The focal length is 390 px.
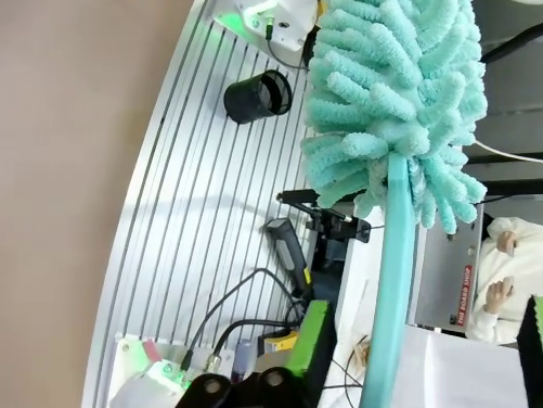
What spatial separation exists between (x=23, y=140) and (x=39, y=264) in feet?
0.45

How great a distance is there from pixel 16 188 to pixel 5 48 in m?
0.16

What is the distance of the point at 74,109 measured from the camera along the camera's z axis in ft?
1.36

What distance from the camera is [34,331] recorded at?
1.138 ft

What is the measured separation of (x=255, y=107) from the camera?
0.55 metres

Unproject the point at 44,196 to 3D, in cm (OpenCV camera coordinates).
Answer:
(-24.9, -1.0, 38.1)

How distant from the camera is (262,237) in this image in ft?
2.03

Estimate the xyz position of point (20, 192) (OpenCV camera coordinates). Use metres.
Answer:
(-0.267, -0.014, 0.357)

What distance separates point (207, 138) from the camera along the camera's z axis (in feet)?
1.81

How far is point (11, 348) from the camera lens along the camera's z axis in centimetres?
32.1

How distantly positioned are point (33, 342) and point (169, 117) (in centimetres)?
33.2

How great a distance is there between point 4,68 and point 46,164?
0.398ft

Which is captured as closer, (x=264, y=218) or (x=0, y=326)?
(x=0, y=326)

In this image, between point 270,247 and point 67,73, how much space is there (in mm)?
401

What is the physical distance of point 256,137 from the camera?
629mm

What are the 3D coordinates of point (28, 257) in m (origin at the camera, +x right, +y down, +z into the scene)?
(-0.257, 0.055, 0.356)

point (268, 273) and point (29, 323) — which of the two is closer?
point (29, 323)

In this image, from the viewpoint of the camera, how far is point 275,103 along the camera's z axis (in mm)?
561

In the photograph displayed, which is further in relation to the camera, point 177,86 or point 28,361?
point 177,86

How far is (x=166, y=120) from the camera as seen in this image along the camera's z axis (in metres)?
0.51

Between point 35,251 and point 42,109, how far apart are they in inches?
6.29
